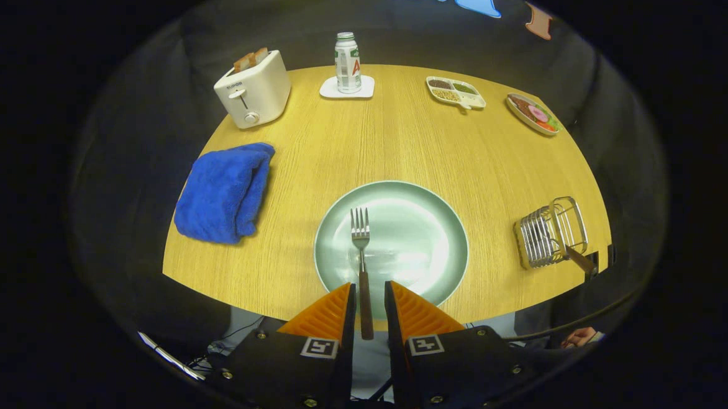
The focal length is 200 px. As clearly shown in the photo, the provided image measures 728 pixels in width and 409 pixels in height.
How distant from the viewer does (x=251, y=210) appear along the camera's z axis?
25.3 centimetres

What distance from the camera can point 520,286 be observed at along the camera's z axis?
0.702 feet

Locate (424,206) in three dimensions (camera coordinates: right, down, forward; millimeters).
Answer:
(82, 4, 267)

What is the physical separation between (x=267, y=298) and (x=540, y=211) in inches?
16.17

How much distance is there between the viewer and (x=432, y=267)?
23.6 centimetres

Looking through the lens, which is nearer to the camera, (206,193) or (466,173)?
(206,193)

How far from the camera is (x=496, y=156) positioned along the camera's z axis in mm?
335

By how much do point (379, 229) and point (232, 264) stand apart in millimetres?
228

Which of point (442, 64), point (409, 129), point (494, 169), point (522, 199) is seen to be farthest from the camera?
point (442, 64)

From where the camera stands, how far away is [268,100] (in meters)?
0.319

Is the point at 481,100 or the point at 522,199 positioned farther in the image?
the point at 481,100

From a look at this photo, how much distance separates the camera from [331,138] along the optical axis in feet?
1.154

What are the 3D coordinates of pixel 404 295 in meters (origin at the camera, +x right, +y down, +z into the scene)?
(0.026, 0.067, 0.117)

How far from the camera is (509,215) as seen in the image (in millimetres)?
272

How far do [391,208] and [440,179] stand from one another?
0.345ft

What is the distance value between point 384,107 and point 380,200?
269 millimetres

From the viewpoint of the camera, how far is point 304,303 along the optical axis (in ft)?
0.734

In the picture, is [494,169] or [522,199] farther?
[494,169]

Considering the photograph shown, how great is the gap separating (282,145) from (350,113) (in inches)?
6.29

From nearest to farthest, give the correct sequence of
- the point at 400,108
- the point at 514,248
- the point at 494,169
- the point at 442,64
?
the point at 514,248 < the point at 494,169 < the point at 400,108 < the point at 442,64

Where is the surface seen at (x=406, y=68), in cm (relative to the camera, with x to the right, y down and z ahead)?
(14.1, -53.4, 53.5)

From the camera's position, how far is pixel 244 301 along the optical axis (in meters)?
0.222

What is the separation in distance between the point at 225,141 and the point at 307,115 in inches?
7.98
